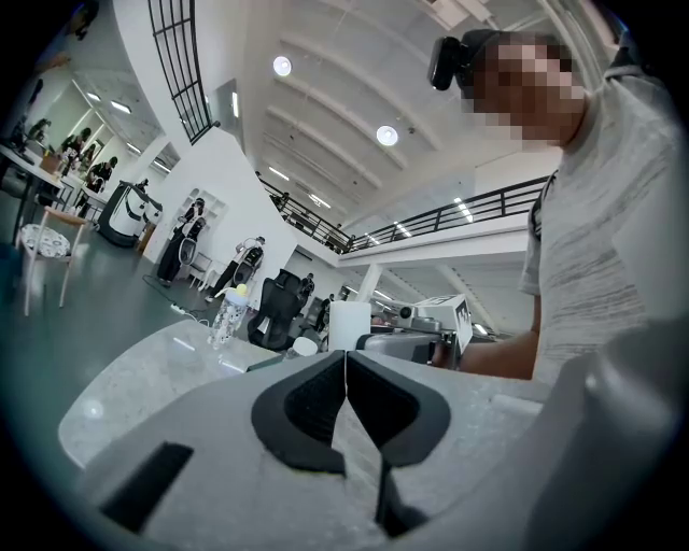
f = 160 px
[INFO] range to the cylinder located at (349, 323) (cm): 14
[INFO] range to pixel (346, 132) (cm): 415
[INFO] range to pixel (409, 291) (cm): 478
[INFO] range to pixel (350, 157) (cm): 489
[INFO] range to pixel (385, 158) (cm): 447
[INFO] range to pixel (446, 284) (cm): 355
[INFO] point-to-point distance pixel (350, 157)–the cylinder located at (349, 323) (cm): 623
